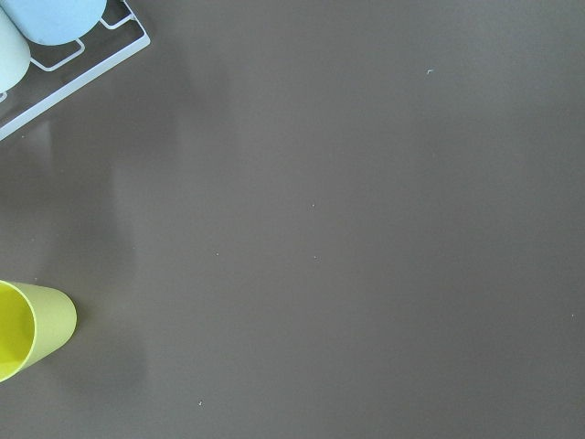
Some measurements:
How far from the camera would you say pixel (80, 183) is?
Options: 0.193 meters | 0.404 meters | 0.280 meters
0.404 meters
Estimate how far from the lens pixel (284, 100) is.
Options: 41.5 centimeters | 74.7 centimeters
41.5 centimeters
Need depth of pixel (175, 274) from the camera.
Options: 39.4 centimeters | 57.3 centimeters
39.4 centimeters
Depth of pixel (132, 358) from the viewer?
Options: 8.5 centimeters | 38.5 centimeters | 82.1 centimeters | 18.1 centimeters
38.5 centimeters
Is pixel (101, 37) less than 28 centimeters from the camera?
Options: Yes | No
No
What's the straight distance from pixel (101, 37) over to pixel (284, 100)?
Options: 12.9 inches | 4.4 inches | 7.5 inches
7.5 inches
